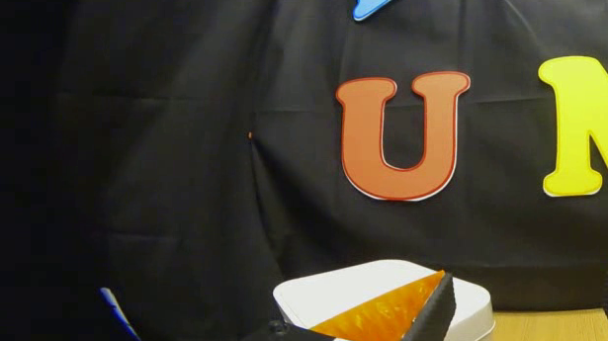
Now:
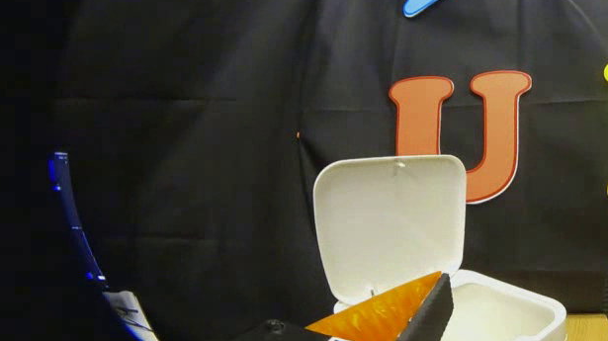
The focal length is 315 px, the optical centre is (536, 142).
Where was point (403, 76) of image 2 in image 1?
[350, 77]
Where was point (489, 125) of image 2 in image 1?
[430, 123]
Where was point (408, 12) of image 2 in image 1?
[357, 15]
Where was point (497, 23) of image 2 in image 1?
[440, 25]
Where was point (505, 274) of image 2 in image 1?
[453, 271]
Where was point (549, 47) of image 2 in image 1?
[487, 49]
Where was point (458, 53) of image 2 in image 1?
[402, 55]
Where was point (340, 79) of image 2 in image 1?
[291, 80]
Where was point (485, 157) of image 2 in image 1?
[426, 155]
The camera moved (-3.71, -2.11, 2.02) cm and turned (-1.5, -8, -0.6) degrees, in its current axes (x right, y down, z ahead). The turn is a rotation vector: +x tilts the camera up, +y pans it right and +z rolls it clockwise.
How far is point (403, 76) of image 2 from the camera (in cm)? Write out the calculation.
In image 1: (350, 77)
Lens distortion: too large to triangulate
Depth by eye ≈ 63.9 cm
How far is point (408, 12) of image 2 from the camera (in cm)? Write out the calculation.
In image 1: (357, 15)
Lens distortion: too large to triangulate
Depth by eye ≈ 65.7 cm
